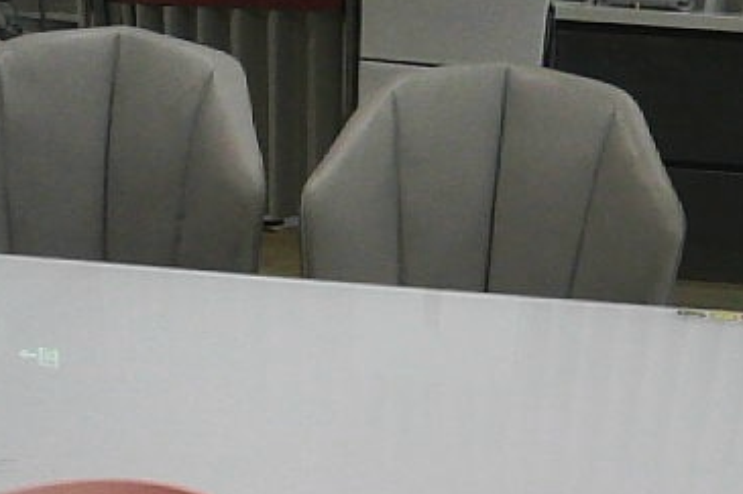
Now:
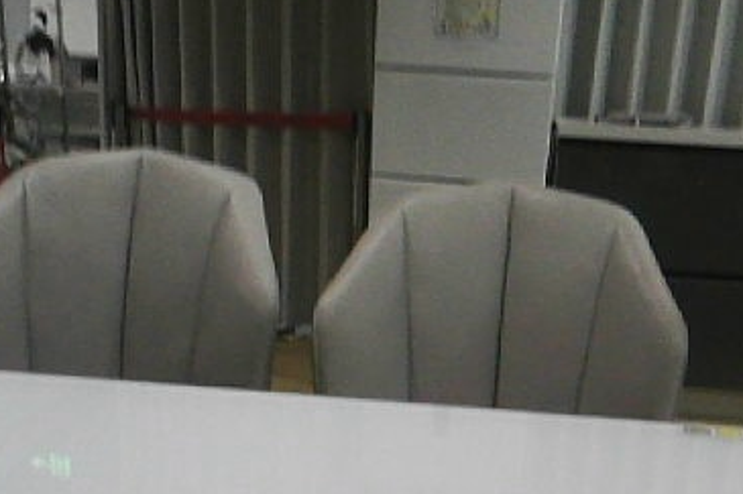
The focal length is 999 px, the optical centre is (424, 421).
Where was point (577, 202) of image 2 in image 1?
[574, 84]
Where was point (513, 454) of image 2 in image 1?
[504, 337]
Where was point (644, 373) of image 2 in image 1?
[638, 260]
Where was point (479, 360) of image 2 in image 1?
[471, 244]
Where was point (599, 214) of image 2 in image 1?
[597, 97]
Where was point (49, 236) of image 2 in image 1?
[26, 116]
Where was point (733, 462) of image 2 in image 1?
[727, 345]
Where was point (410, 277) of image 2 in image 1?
[400, 160]
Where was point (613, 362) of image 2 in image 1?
[607, 250]
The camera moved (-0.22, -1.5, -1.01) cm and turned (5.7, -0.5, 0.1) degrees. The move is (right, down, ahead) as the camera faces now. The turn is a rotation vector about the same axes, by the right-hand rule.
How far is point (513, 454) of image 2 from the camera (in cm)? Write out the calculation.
Match in image 1: (504, 337)
Lens distortion: small
Without the rotation = (504, 337) rotated by (-5.7, 0.5, -0.1) degrees = (512, 436)
Disparity in y = 436 - 454 = -18 px
Pixels from centre = 436 - 421 = 15 px
Depth = (focal length * move down - pixels from centre * move ahead) / disparity = (999 * (-1.5) - 15 * (-1.01)) / (-18) = (-1498.5 - (-15.15)) / (-18) = -1483.35 / (-18) = 82.4 cm
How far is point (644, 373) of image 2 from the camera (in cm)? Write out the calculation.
Match in image 1: (638, 260)
Lens distortion: small
Without the rotation = (638, 260) rotated by (-5.7, 0.5, -0.1) degrees = (645, 360)
Disparity in y = 360 - 373 = -13 px
Pixels from centre = 360 - 421 = -61 px
Depth = (focal length * move down - pixels from centre * move ahead) / disparity = (999 * (-1.5) - (-61) * (-1.01)) / (-13) = (-1498.5 - 61.61) / (-13) = -1560.11 / (-13) = 120.0 cm
